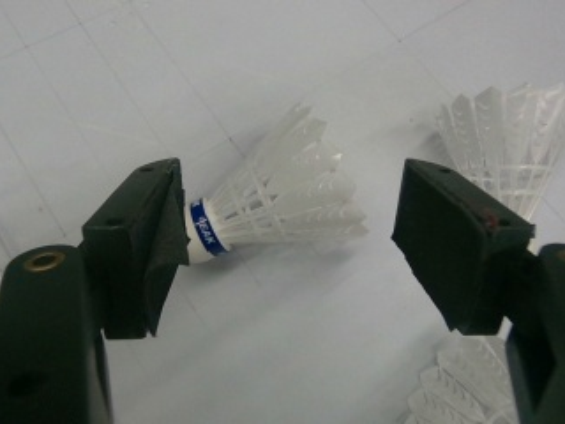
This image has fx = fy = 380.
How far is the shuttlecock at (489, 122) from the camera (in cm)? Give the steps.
Actual span ≈ 4.9 cm
Endpoints: (452, 104), (556, 156)
Span in pixels = √((556 − 452)² + (156 − 104)²) = 116 px
Distance = focal length × actual span / span in pixels = 380 × 4.9 / 116 = 16.1 cm
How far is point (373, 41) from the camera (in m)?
0.23
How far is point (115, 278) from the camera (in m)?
0.08
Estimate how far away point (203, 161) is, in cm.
19.4
